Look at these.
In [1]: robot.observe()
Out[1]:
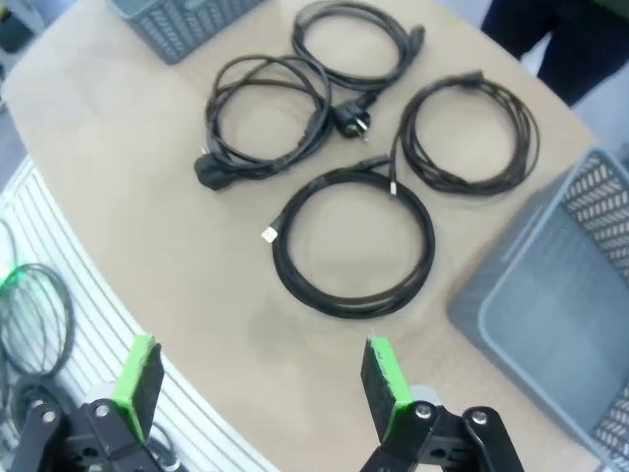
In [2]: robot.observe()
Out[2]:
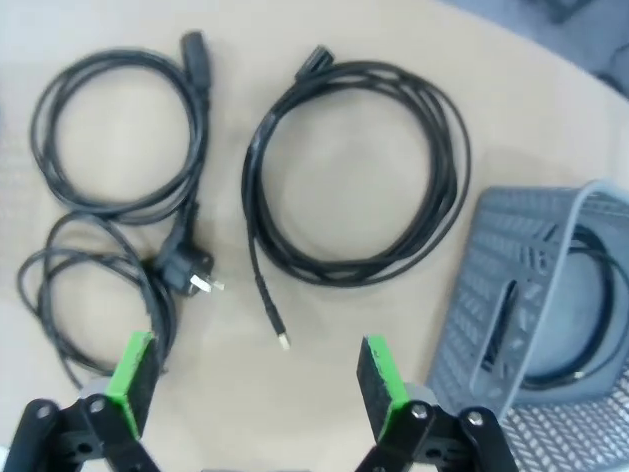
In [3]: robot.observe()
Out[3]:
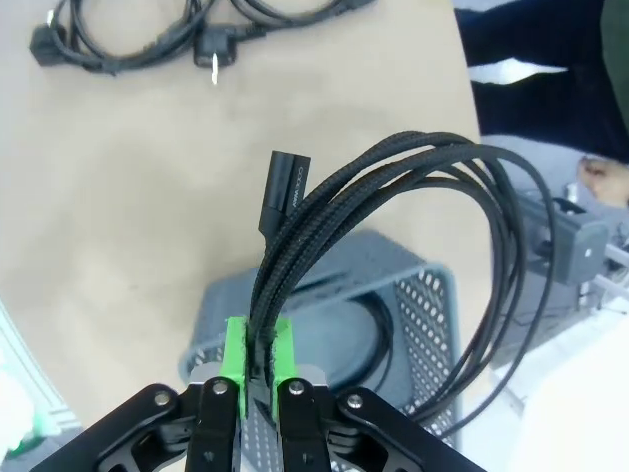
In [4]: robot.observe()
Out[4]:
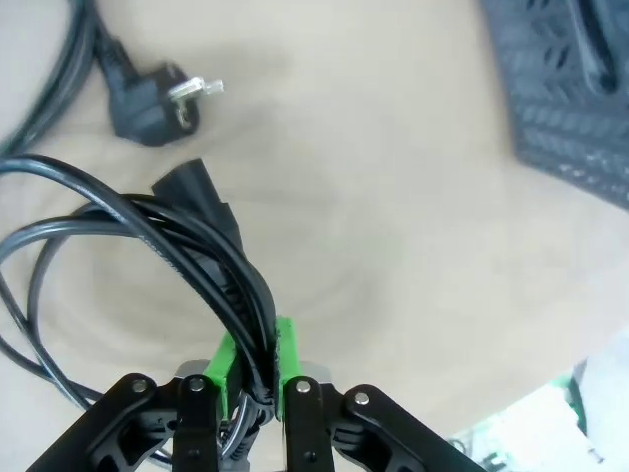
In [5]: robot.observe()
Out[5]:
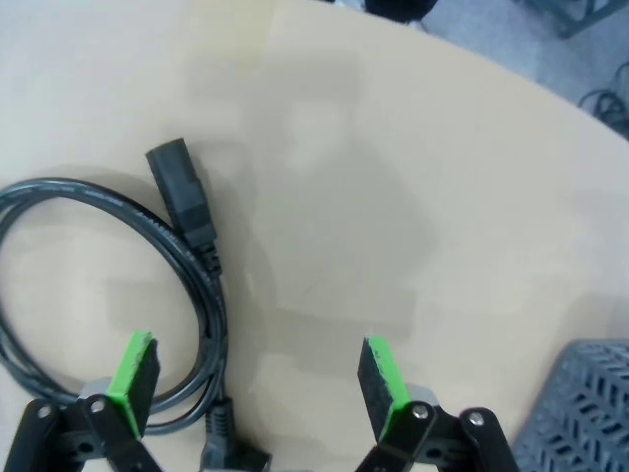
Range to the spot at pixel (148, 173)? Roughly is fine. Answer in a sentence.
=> The depth of the spot at pixel (148, 173) is 6 inches.
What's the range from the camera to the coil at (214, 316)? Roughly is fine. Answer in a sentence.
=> Seen from the camera, the coil at (214, 316) lies at a depth of 6 inches.
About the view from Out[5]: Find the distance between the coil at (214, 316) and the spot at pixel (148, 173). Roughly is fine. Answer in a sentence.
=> The 3D distance between the coil at (214, 316) and the spot at pixel (148, 173) comes to 3 inches.
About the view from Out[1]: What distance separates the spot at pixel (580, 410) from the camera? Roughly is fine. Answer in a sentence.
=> Seen from the camera, the spot at pixel (580, 410) lies at a depth of 13 inches.
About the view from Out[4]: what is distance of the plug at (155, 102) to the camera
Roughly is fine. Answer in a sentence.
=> The plug at (155, 102) appears at a camera distance of 5 inches.
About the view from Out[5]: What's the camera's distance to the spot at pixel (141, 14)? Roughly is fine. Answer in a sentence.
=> The spot at pixel (141, 14) lies at roughly 5 inches from the camera.
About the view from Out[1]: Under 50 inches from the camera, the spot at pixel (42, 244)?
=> Yes.
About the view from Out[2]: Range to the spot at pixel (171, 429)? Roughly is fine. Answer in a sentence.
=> The spot at pixel (171, 429) is at a depth of 12 inches.
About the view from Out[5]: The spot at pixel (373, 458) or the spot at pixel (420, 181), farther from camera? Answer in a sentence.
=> Of the spot at pixel (373, 458) and the spot at pixel (420, 181), the camera is farther from the spot at pixel (420, 181).
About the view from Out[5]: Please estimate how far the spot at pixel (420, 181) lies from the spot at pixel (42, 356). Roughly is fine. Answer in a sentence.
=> The distance separating the spot at pixel (420, 181) and the spot at pixel (42, 356) is roughly 9 inches.
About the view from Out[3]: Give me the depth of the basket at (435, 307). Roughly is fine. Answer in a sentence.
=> The z-distance from the camera to the basket at (435, 307) is 12 inches.
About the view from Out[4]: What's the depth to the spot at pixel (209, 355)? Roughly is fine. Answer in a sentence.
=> The distance from the camera to the spot at pixel (209, 355) comes out to 9 inches.
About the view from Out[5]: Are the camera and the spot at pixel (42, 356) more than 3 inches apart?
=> Yes.
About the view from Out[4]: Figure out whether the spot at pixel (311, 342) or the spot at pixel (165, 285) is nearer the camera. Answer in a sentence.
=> Of the spot at pixel (165, 285) and the spot at pixel (311, 342), the lower depth value goes to the spot at pixel (165, 285).
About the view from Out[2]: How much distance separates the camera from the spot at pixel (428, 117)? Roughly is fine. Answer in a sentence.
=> The camera is separated from the spot at pixel (428, 117) by 10 inches.
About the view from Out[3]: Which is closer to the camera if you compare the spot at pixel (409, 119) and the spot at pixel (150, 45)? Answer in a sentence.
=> Between the spot at pixel (150, 45) and the spot at pixel (409, 119), the nearer to the camera turns out to be the spot at pixel (150, 45).
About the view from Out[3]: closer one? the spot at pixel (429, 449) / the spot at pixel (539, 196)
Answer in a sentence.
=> Of the spot at pixel (429, 449) and the spot at pixel (539, 196), the one in front from the camera's view is the spot at pixel (429, 449).
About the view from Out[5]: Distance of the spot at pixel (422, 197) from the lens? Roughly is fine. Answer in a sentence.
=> The photo places the spot at pixel (422, 197) at a depth of 7 inches.
